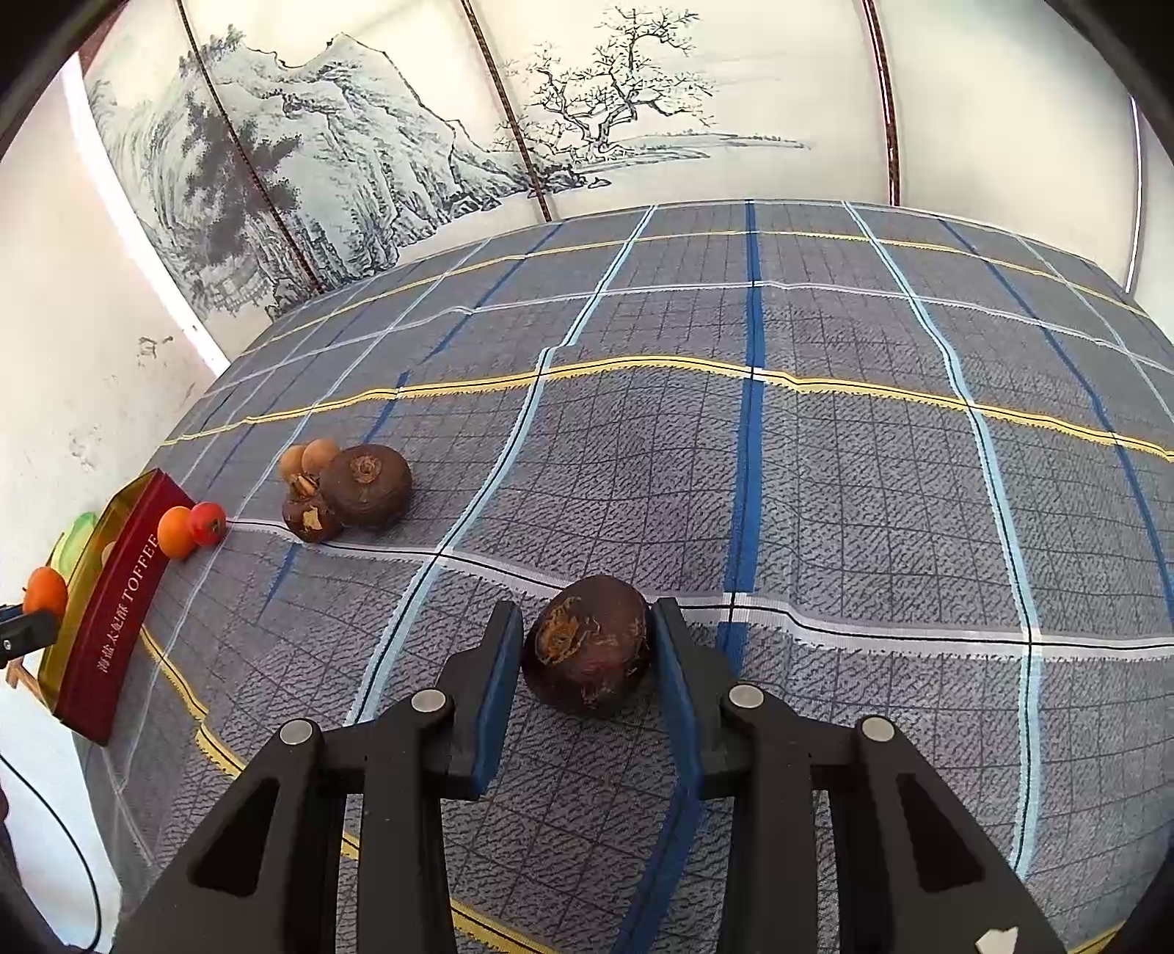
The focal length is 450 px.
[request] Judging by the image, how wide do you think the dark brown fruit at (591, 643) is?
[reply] 31 millimetres
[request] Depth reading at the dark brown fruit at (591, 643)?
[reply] 103 millimetres from the camera.
